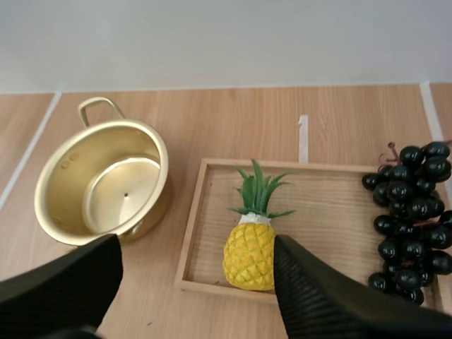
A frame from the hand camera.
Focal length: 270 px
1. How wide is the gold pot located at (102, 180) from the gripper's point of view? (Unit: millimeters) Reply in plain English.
Measured across, the gold pot located at (102, 180) comes to 159 millimeters.
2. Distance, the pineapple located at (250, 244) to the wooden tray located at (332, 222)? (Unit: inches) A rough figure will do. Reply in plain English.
In the real scene, the pineapple located at (250, 244) and the wooden tray located at (332, 222) are separated by 4 inches, point to point.
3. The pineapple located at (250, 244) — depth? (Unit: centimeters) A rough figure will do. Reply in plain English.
The pineapple located at (250, 244) is at a depth of 26 centimeters.
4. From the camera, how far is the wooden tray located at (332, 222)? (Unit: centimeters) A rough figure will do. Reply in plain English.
The wooden tray located at (332, 222) has a depth from the camera of 31 centimeters.
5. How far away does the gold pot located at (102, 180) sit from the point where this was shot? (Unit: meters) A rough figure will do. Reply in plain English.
The gold pot located at (102, 180) lies at roughly 0.39 meters from the camera.
